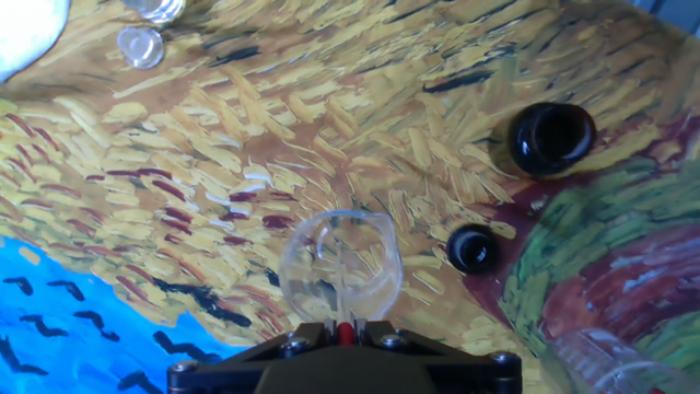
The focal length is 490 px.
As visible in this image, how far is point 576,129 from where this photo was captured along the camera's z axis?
0.340 meters

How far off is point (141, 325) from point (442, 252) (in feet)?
0.928

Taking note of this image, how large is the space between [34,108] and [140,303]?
20.3cm

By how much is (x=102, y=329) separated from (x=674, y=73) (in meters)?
0.560

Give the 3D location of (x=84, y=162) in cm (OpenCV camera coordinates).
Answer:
(-24.6, -2.7, 45.4)

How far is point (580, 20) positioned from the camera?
0.434 meters

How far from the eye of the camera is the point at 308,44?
442 mm

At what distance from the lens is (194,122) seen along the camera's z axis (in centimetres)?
44.9

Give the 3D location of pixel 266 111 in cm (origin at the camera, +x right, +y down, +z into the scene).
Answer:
(-7.9, -7.3, 44.5)

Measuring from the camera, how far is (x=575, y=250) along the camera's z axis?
1.438 feet

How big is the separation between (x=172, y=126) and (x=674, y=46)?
450mm

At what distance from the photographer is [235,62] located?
445 mm

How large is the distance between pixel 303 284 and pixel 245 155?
12.8cm

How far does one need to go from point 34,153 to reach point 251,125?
7.95 inches

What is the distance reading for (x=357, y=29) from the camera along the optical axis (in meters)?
0.440

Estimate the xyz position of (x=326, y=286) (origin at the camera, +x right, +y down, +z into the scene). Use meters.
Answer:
(-0.024, 0.085, 0.448)

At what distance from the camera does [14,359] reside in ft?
1.505

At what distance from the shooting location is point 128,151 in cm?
45.2
